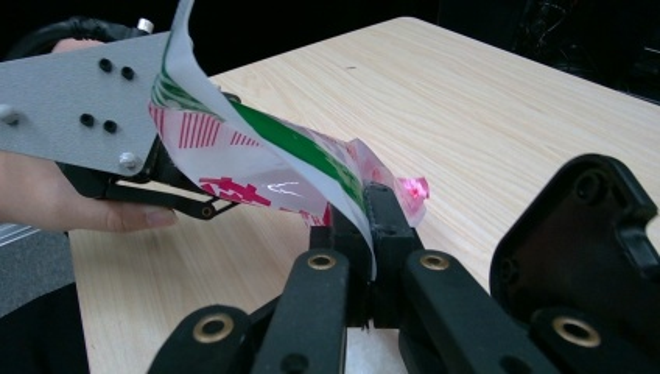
0.91m — is pixel (596, 31) closer than that to the camera? (Y/N)
N
Order pixel (632, 123) and pixel (561, 301) by distance to the camera: which is closest?
Pixel (561, 301)
Between pixel (408, 167) and pixel (596, 31), what's the distance, in m?
Around 1.715m
